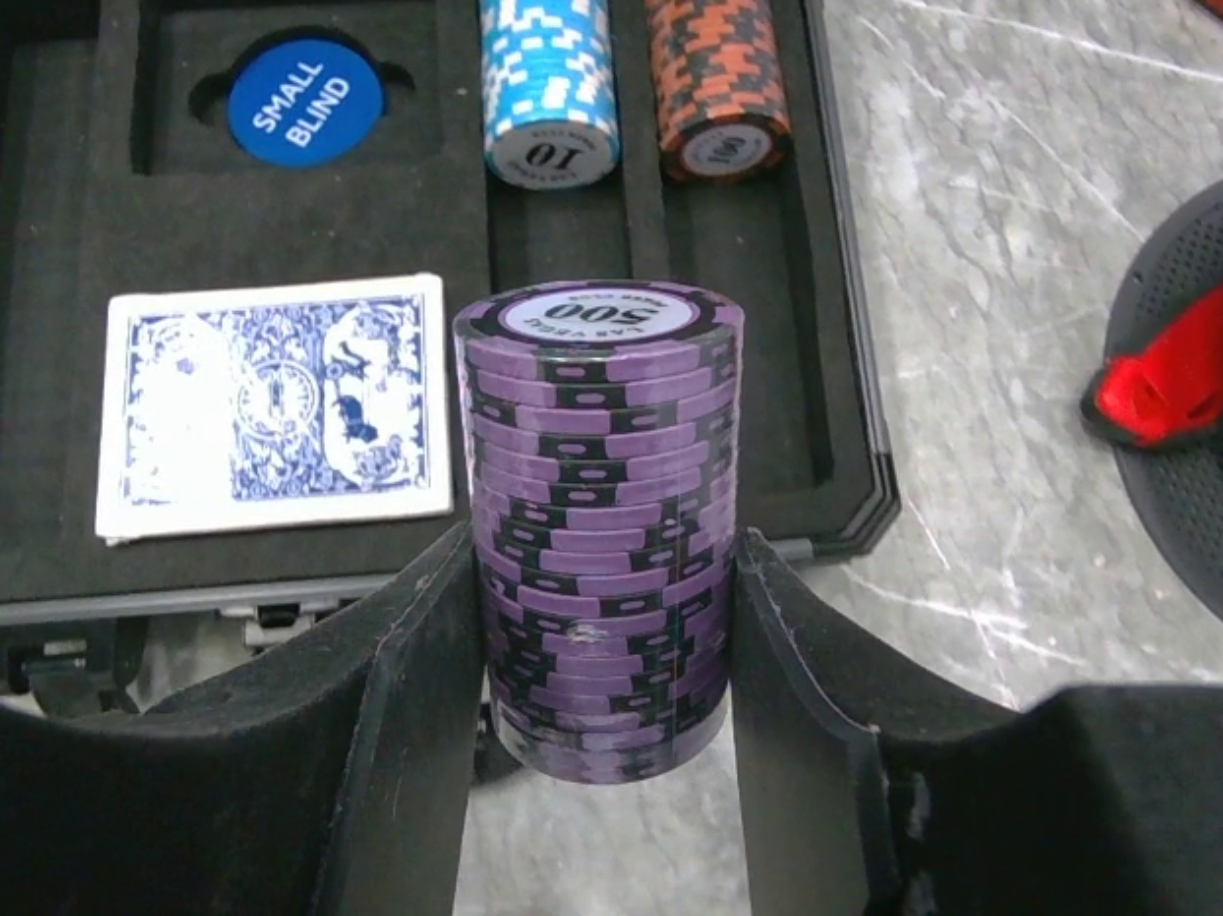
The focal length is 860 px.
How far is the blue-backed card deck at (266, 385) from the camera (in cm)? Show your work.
Actual size ~ 6.5 cm
Endpoints: (259, 289), (277, 527)
Size in the image = sqrt((277 - 259)**2 + (527 - 289)**2) = 239 px
Depth = focal length * actual size / size in the image = 860 * 6.5 / 239 = 23.4 cm
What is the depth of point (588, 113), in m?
0.24
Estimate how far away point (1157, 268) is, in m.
0.31
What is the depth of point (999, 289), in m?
0.31
